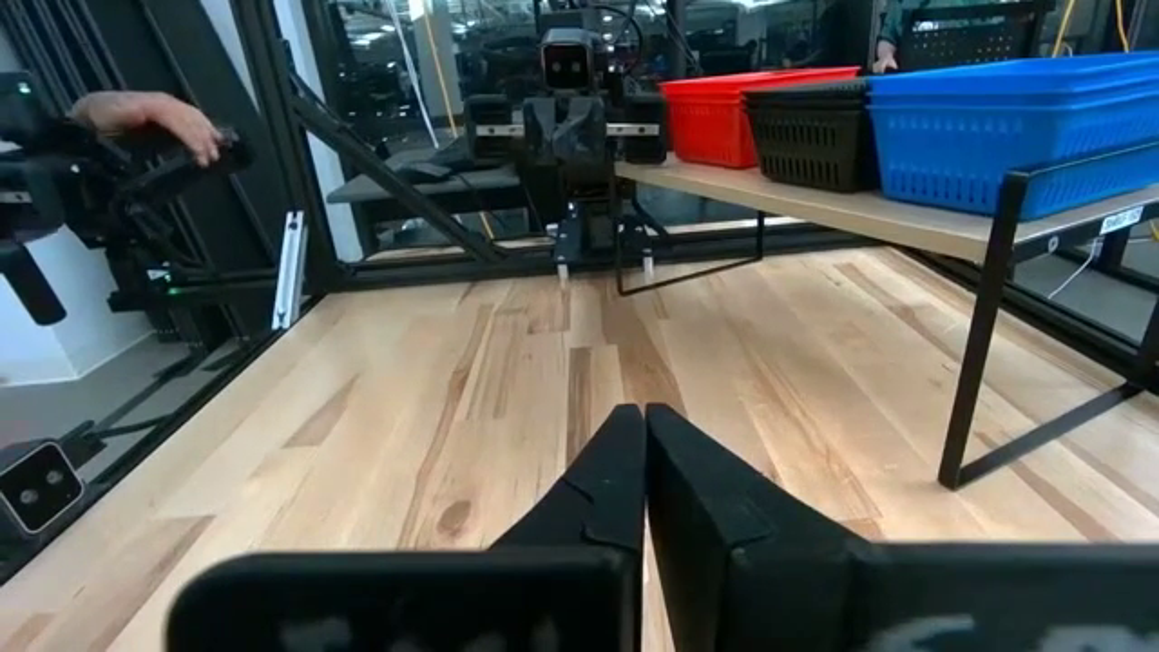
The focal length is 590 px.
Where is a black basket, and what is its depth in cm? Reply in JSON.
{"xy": [810, 124], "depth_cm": 39.0}
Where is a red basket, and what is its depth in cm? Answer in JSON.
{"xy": [710, 129], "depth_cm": 52.4}
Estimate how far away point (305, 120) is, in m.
0.675
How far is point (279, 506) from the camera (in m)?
0.373
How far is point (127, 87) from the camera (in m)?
2.258
